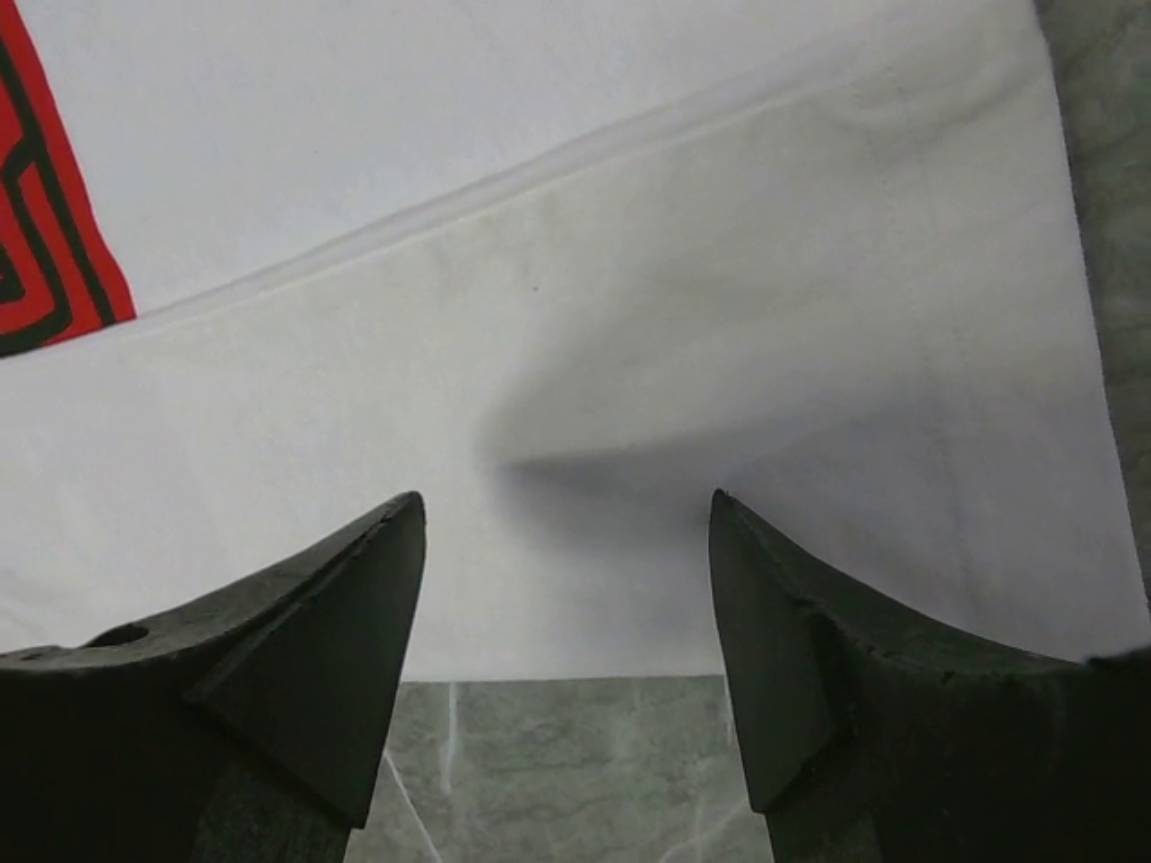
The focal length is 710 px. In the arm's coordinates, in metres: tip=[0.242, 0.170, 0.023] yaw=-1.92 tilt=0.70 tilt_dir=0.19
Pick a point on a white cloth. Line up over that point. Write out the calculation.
White cloth: pixel (794, 288)
Going straight down, the gripper lands at: (593, 490)
Error right in the image ≈ 0.041 m
Error up in the image ≈ 0.047 m
Image right, in the arm's axes = (cos(yaw), sin(yaw)) = (cos(-1.92), sin(-1.92)) = (-0.342, -0.940)
Image up, in the arm's axes = (-sin(yaw), cos(yaw)) = (0.940, -0.342)
Move = error right · image right + error up · image up = 0.041 · (-0.342, -0.940) + 0.047 · (0.940, -0.342) = (0.030, -0.055) m
Goal = tip + move = (0.242, 0.170) + (0.030, -0.055) = (0.272, 0.115) m
Distance to move = √(0.030² + (-0.055)²) = 0.063 m
Lined up before moving (within 0.02 m)? 0.063 ≥ 0.02, so no
